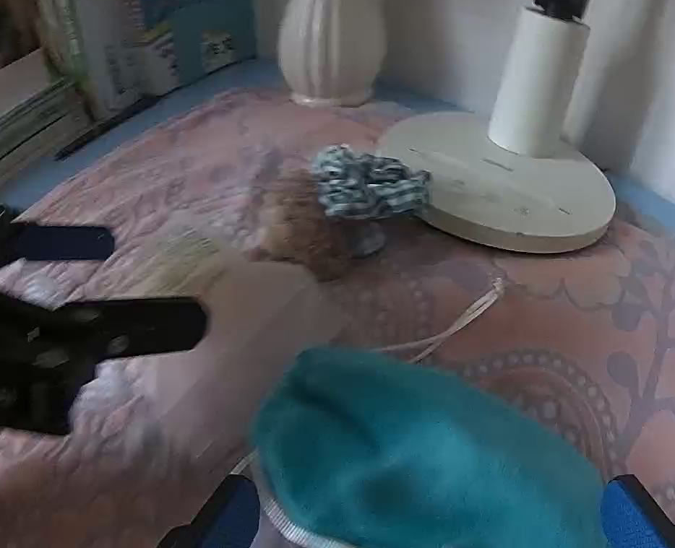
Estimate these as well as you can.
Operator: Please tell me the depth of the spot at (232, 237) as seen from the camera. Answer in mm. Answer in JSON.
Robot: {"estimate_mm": 248}
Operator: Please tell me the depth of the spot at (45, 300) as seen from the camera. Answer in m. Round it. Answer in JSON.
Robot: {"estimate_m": 0.23}
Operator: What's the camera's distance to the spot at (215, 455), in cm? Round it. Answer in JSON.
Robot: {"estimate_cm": 16}
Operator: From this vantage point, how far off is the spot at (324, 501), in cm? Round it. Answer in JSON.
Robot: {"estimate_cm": 12}
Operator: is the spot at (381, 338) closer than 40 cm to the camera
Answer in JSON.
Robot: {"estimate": true}
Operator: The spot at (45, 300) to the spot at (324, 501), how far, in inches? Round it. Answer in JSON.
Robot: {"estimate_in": 8}
